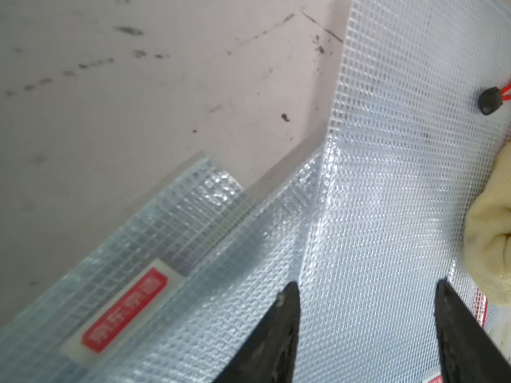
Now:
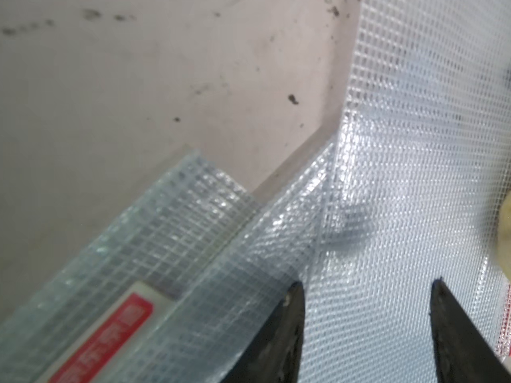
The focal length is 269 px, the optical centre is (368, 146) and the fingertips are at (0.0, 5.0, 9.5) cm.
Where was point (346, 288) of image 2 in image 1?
[328, 279]
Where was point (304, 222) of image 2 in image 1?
[292, 218]
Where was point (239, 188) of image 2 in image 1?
[239, 187]
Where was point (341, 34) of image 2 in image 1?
[325, 67]
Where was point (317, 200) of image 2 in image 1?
[304, 201]
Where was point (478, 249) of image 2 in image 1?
[447, 253]
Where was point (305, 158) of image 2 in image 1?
[293, 165]
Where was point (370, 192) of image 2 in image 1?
[350, 196]
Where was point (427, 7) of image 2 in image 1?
[397, 46]
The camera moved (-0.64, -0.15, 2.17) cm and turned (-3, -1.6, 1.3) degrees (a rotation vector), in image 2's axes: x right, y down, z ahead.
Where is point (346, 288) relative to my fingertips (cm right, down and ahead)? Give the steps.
Same point in image 1: (328, 279)
Lens distortion: small
Corrected for the turn = (328, 279) rotated by (3, 1.6, -1.3) degrees = (339, 262)
Parallax in y = 262 - 288 = -26 px
Pixels from centre = 262 - 146 = 116 px
Depth = (focal length * move down - pixels from centre * move ahead) / parallax = (269 * (-0.15) - 116 * 2.17) / (-26) = (-40.35 - 251.72) / (-26) = -292.07 / (-26) = 11.2 cm
Right of the camera ~ -0.9 cm
Down from the camera ~ 5.6 cm
From the fingertips = (right, down, depth) - fingertips = (-0.9, 5.6, 11.2) - (0.0, 5.0, 9.5) = (-0.9, 0.6, 1.7) cm
If I closed now, would that point be between the fingertips? maybe
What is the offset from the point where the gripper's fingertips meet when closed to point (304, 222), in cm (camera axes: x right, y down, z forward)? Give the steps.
Same point in image 1: (292, 218)
Lens distortion: small
Corrected for the turn = (292, 218) rotated by (3, 1.6, -1.3) degrees = (302, 204)
Parallax in y = 204 - 222 = -18 px
Pixels from centre = 204 - 146 = 58 px
Depth = (focal length * move down - pixels from centre * move ahead) / parallax = (269 * (-0.15) - 58 * 2.17) / (-18) = (-40.35 - 125.86) / (-18) = -166.21 / (-18) = 9.2 cm
Right of the camera ~ -2.2 cm
Down from the camera ~ 2.4 cm
From the fingertips = (right, down, depth) - fingertips = (-2.2, 2.4, 9.2) - (0.0, 5.0, 9.5) = (-2.2, -2.6, -0.3) cm
If I closed now, would that point be between the fingertips? no
